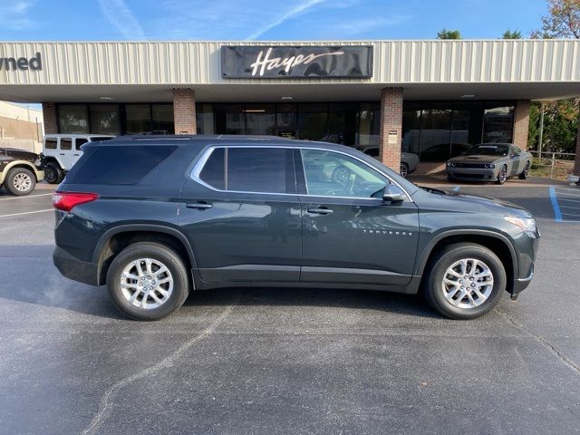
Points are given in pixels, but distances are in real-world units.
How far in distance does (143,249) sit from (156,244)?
13 centimetres

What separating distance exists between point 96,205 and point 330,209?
2.25m

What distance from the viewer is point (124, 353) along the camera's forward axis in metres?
3.50

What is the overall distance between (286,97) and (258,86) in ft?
11.8

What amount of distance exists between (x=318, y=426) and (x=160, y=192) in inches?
100

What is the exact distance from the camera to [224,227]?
4.02m

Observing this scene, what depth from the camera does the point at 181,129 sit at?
1536 cm

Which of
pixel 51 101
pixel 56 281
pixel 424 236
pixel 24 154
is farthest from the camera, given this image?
pixel 51 101

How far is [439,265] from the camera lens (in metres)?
4.06

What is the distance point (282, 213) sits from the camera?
399 centimetres

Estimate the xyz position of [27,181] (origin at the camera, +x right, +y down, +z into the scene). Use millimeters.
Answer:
(-8385, -1144, 13492)

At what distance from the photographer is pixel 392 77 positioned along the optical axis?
13.8 metres

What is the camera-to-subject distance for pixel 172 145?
167 inches

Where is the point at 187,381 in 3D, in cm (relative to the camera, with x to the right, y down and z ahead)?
(-76, 120, 311)

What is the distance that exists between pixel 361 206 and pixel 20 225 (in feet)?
26.1

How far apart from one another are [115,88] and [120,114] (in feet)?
20.3

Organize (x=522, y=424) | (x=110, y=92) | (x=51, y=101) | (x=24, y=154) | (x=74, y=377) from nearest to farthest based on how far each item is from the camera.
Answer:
1. (x=522, y=424)
2. (x=74, y=377)
3. (x=24, y=154)
4. (x=110, y=92)
5. (x=51, y=101)

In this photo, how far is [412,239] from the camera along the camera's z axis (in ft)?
13.1

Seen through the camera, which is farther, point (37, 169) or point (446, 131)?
point (446, 131)

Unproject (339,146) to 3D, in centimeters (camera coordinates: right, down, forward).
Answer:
(51, -73, 432)

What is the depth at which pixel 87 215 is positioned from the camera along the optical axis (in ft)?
13.4

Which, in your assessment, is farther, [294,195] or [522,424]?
[294,195]

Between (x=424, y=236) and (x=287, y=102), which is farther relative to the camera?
(x=287, y=102)
